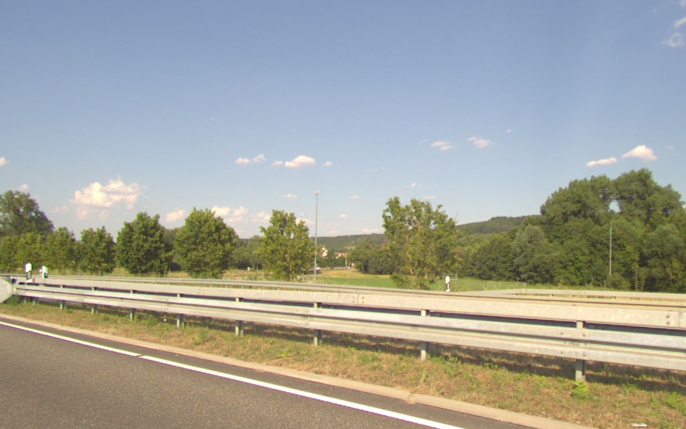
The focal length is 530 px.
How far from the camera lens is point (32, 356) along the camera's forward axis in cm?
957

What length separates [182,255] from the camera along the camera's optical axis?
199 ft

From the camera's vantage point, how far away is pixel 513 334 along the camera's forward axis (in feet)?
20.9

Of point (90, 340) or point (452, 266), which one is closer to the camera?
point (90, 340)

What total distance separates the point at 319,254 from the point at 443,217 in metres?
15.2

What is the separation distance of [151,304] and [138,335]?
1090 mm

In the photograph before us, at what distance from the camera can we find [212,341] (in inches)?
405

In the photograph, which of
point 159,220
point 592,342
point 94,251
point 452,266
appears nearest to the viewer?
point 592,342

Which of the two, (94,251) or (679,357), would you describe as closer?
(679,357)

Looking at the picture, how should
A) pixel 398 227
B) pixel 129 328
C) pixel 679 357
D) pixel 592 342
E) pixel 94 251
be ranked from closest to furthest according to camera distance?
pixel 679 357
pixel 592 342
pixel 129 328
pixel 398 227
pixel 94 251

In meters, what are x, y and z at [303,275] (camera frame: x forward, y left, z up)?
(51.15, 3.75, -5.74)

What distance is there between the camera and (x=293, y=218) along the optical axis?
51.4 meters

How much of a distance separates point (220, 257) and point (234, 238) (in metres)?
5.31

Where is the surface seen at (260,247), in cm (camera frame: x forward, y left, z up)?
(4922, 755, -302)

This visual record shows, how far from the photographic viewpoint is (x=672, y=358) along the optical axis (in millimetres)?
4637

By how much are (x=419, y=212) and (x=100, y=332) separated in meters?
30.0

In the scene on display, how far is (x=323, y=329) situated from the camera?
7694 mm

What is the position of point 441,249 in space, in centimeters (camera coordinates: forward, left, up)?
(3731, -701, -246)

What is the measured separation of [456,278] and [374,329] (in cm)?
3457

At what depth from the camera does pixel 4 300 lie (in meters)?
16.8

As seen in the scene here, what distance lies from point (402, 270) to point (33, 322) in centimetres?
3075

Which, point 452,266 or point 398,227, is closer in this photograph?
point 452,266

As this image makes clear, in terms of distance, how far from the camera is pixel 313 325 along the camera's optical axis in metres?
7.69
